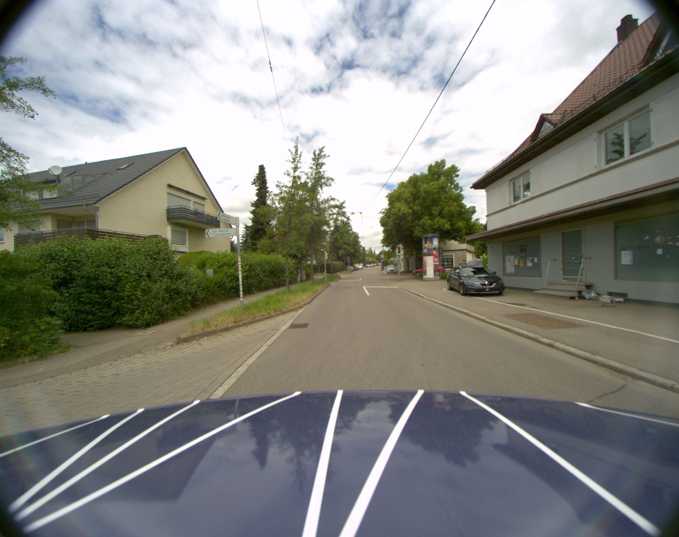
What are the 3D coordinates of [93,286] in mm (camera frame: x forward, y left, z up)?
(7941, 8236, -508)

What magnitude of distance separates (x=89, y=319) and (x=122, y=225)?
36.4ft

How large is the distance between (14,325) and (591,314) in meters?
14.8

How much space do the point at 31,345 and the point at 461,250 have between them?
39147 mm

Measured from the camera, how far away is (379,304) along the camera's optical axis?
10571mm

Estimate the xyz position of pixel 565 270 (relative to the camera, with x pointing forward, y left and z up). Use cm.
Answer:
(964, -908, 3)

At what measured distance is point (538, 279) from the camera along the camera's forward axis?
432 inches

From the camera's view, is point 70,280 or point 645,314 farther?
point 70,280

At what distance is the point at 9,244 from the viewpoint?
656 inches

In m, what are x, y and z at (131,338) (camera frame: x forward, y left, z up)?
(7.01, 6.16, -1.99)

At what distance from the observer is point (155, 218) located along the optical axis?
1815 cm

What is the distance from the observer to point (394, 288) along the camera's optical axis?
57.7 feet

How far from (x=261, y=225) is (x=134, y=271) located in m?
25.9

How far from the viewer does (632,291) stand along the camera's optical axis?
24.2ft

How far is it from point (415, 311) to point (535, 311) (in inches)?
151

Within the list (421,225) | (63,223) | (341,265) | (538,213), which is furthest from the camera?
(341,265)

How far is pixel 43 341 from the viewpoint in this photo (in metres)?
5.59

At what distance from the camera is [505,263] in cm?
1326

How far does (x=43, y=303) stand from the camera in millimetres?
5408

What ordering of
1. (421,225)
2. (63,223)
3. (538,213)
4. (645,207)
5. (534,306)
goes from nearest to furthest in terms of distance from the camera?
(645,207), (534,306), (538,213), (63,223), (421,225)

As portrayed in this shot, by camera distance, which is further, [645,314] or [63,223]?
[63,223]

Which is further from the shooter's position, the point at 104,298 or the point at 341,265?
the point at 341,265

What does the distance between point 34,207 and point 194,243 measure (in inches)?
660
